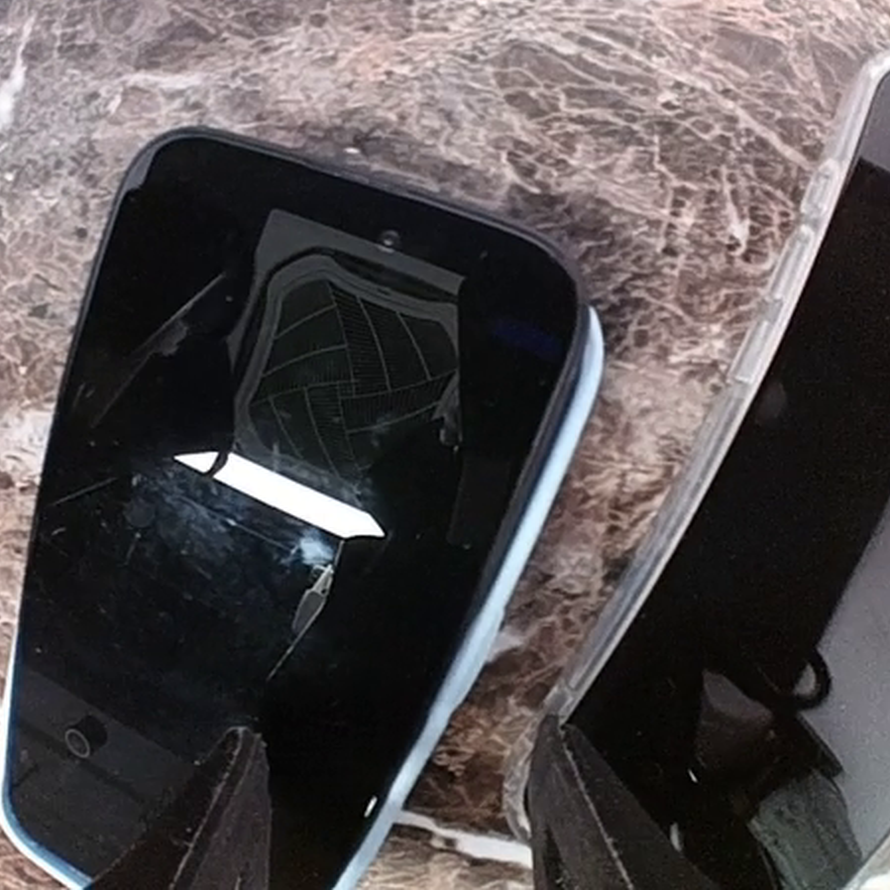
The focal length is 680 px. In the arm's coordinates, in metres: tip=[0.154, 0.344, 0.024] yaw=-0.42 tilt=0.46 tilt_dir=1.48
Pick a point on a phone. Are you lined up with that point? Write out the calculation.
Phone: at (333, 373)
Spot straight below the gripper: (402, 756)
Offset right in the image ~ -0.008 m
Offset up in the image ~ 0.058 m
Image right, in the arm's axes = (cos(yaw), sin(yaw)) = (cos(-0.42), sin(-0.42)) = (0.913, -0.408)
Image up, in the arm's axes = (-sin(yaw), cos(yaw)) = (0.408, 0.913)
Move = offset right * image right + offset up * image up = -0.008 * (0.913, -0.408) + 0.058 * (0.408, 0.913) = (0.016, 0.056) m
Goal = tip + move = (0.154, 0.344) + (0.016, 0.056) = (0.170, 0.400) m
Length of the move = sqrt(0.016**2 + 0.056**2) = 0.058 m
Lined up (within 0.02 m)? 0.058 >= 0.02, so no
